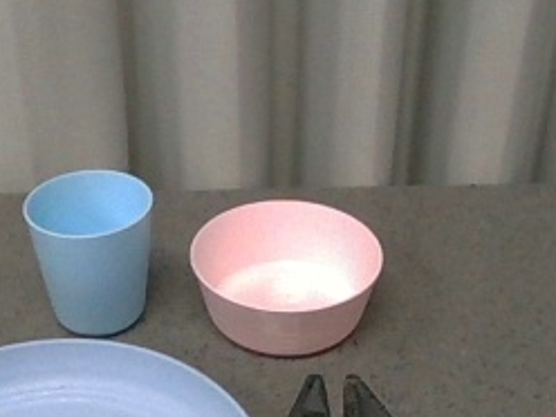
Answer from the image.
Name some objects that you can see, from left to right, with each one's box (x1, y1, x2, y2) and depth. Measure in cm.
blue cup: [22, 170, 152, 336], 57.5 cm
pink bowl: [191, 200, 383, 356], 60.3 cm

